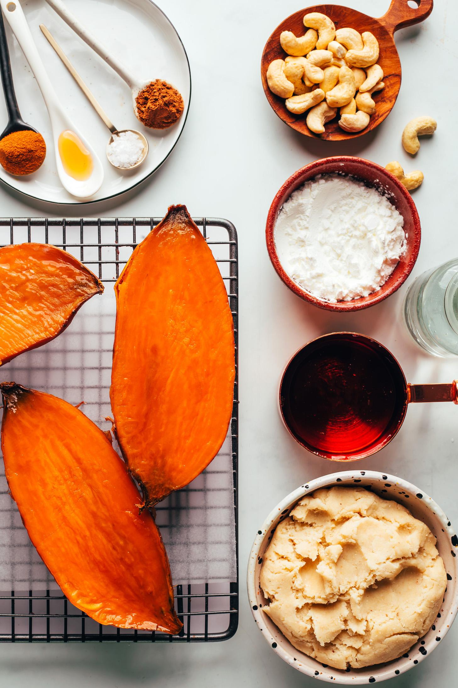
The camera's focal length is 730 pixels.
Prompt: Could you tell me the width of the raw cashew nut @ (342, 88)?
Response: Approx. 0.6 inches

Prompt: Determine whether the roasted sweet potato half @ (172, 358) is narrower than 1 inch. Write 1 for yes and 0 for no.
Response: 0

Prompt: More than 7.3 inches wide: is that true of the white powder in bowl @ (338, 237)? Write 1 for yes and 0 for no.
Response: 0

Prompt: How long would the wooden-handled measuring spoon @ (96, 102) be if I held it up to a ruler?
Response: Approx. 4.8 inches

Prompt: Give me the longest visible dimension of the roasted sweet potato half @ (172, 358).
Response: Approx. 7.0 inches

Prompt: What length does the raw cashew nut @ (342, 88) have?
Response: Approx. 1.1 inches

